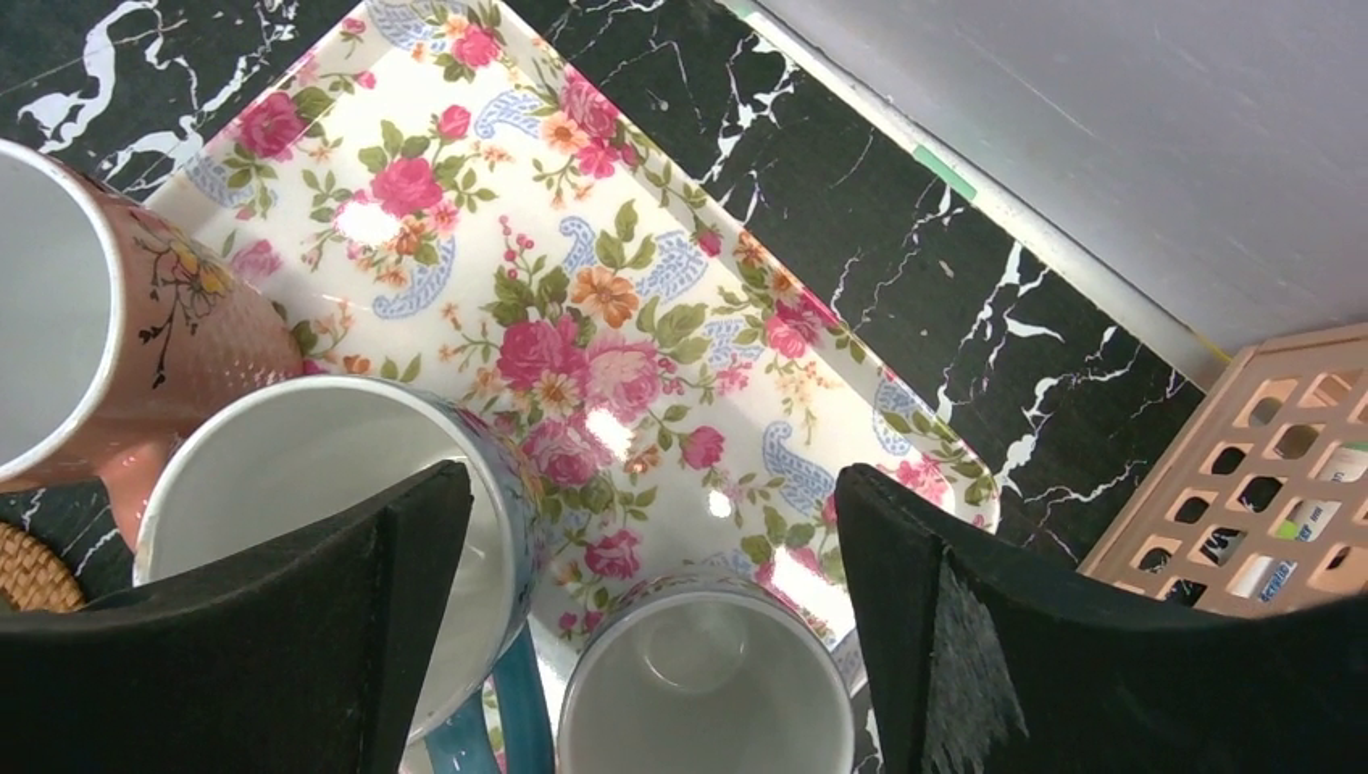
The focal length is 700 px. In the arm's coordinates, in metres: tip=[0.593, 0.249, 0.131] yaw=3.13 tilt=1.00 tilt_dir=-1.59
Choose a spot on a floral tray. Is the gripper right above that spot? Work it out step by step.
Floral tray: at (496, 258)
Where the gripper would land: (659, 480)
Error right in the picture ≈ -0.060 m
Error up in the picture ≈ 0.081 m
Picture right, in the arm's axes = (cos(yaw), sin(yaw)) = (cos(3.13), sin(3.13)) = (-1.000, 0.012)
Picture up, in the arm's axes = (-sin(yaw), cos(yaw)) = (-0.012, -1.000)
Move = error right · picture right + error up · picture up = -0.060 · (-1.000, 0.012) + 0.081 · (-0.012, -1.000) = (0.059, -0.082) m
Target = tip + move = (0.593, 0.249) + (0.059, -0.082) = (0.652, 0.167) m
Distance to move = √(0.059² + (-0.082)²) = 0.101 m
Lined up (within 0.02 m)? 0.101 ≥ 0.02, so no
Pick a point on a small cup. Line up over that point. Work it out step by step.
Small cup: at (705, 692)
Where the gripper would land: (659, 480)
Error right in the picture ≈ 0.015 m
Error up in the picture ≈ -0.072 m
Picture right, in the arm's axes = (cos(yaw), sin(yaw)) = (cos(3.13), sin(3.13)) = (-1.000, 0.012)
Picture up, in the arm's axes = (-sin(yaw), cos(yaw)) = (-0.012, -1.000)
Move = error right · picture right + error up · picture up = 0.015 · (-1.000, 0.012) + (-0.072) · (-0.012, -1.000) = (-0.014, 0.072) m
Target = tip + move = (0.593, 0.249) + (-0.014, 0.072) = (0.579, 0.321) m
Distance to move = √((-0.014)² + 0.072²) = 0.073 m
Lined up before moving (within 0.02 m)? 0.073 ≥ 0.02, so no
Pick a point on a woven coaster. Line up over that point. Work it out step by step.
Woven coaster: at (41, 587)
Where the gripper would land: (659, 480)
Error right in the picture ≈ -0.219 m
Error up in the picture ≈ -0.036 m
Picture right, in the arm's axes = (cos(yaw), sin(yaw)) = (cos(3.13), sin(3.13)) = (-1.000, 0.012)
Picture up, in the arm's axes = (-sin(yaw), cos(yaw)) = (-0.012, -1.000)
Move = error right · picture right + error up · picture up = -0.219 · (-1.000, 0.012) + (-0.036) · (-0.012, -1.000) = (0.219, 0.033) m
Target = tip + move = (0.593, 0.249) + (0.219, 0.033) = (0.812, 0.282) m
Distance to move = √(0.219² + 0.033²) = 0.221 m
Lined up before moving (within 0.02 m)? 0.221 ≥ 0.02, so no
